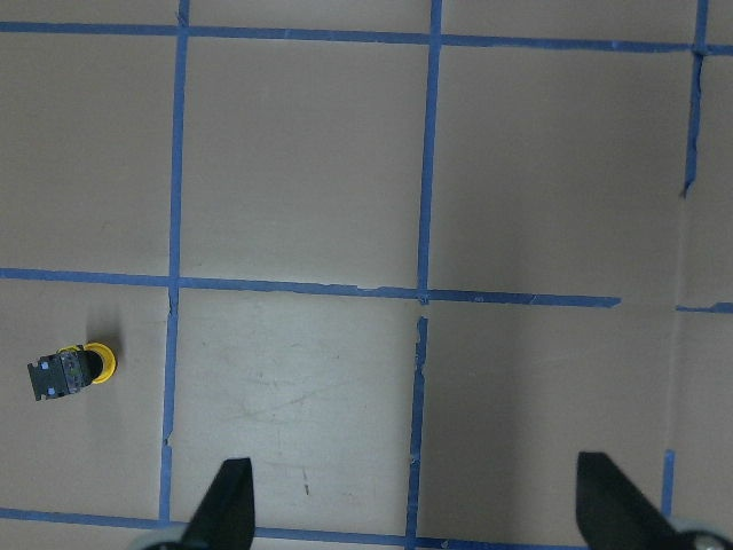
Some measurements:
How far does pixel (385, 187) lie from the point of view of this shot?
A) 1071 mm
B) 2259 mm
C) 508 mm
C) 508 mm
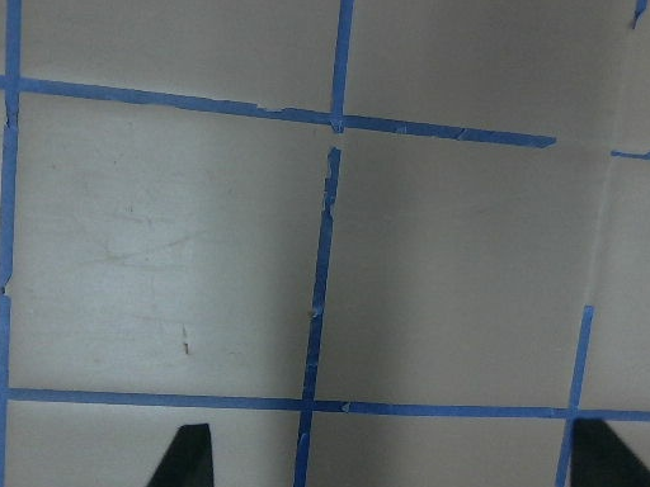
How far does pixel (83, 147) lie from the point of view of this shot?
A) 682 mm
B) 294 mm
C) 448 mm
C) 448 mm
